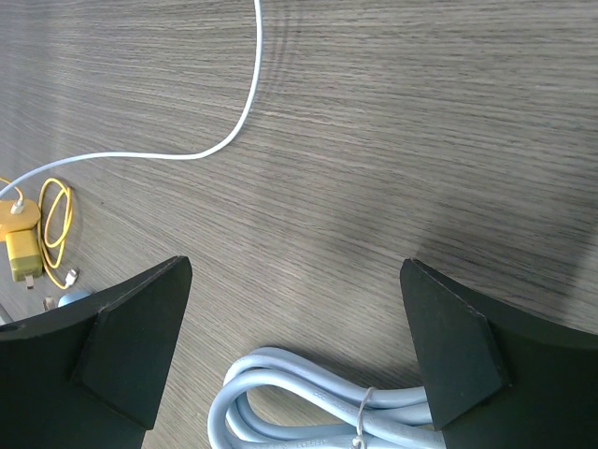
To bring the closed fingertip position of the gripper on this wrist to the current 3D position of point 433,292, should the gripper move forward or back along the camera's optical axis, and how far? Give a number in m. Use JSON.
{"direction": "back", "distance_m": 0.035}

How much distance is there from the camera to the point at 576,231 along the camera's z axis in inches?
4.86

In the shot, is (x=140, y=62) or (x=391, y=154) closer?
(x=391, y=154)

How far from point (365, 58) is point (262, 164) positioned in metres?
0.078

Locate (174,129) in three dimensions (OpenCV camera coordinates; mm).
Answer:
(-87, -65, 252)

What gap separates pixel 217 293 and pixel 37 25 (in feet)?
1.194

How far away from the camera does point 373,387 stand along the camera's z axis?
16.4cm

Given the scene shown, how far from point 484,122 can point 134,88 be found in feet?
0.824

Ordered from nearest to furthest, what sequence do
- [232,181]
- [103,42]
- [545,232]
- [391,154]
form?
[545,232] < [391,154] < [232,181] < [103,42]

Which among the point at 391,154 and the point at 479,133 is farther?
the point at 391,154

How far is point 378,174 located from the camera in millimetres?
165

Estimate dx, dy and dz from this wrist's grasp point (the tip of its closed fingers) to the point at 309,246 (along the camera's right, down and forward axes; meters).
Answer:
(0.008, -0.006, 0.041)

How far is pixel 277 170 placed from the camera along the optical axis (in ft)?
0.654

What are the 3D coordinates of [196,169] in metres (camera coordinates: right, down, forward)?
(-0.068, -0.036, 0.240)

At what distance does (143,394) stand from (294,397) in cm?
11.6

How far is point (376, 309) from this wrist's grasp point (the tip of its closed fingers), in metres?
0.048

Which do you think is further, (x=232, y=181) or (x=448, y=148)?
(x=232, y=181)

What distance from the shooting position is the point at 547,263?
129 mm

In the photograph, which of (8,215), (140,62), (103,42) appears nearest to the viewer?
(140,62)

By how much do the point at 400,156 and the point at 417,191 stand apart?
1.7 centimetres

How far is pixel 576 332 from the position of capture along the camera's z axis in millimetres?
76

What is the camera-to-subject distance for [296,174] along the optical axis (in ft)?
0.631

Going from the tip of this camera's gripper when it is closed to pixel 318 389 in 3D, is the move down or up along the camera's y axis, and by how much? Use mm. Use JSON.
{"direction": "down", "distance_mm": 59}

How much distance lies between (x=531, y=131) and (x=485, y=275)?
0.055m

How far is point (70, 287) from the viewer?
374 millimetres

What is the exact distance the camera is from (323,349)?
0.189 m

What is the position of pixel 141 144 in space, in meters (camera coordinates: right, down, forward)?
(-0.121, -0.061, 0.278)
